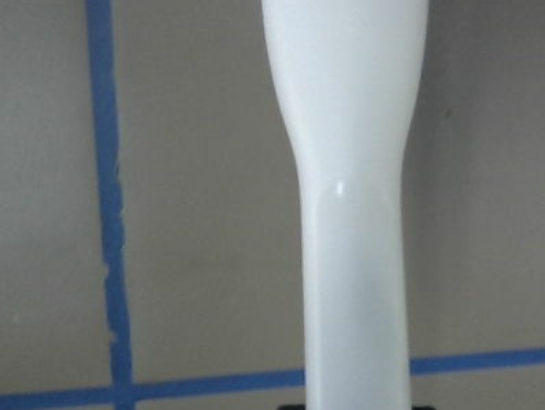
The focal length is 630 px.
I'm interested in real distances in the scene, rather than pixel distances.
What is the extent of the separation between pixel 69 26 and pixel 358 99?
0.550ft

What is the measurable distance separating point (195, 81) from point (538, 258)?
19.5cm

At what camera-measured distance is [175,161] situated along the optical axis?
28.2 cm

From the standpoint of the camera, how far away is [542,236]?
0.317 metres

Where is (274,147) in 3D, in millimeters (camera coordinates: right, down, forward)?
(1, -26, 286)

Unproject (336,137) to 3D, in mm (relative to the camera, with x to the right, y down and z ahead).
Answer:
(14, -14, 136)

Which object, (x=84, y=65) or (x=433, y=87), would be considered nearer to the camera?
(x=84, y=65)

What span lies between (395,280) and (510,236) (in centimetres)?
20.1

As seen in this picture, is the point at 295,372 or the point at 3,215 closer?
the point at 3,215

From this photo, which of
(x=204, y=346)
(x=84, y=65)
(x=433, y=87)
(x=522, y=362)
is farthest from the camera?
(x=522, y=362)

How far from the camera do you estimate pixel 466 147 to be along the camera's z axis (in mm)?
298

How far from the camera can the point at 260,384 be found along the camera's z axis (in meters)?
0.320

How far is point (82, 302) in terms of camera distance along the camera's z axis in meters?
0.296

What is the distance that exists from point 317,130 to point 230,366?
20.5cm

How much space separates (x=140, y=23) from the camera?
26.4cm

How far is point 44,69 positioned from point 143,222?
0.249 ft

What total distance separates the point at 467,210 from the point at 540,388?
0.120 meters

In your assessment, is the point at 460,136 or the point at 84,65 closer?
the point at 84,65

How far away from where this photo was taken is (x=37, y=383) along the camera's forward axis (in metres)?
0.305

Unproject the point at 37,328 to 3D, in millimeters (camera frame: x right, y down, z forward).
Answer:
(-107, 56, 297)

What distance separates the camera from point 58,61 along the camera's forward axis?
0.264 m

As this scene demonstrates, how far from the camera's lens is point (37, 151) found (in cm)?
27.3

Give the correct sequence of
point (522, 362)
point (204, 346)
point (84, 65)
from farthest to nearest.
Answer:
point (522, 362) → point (204, 346) → point (84, 65)
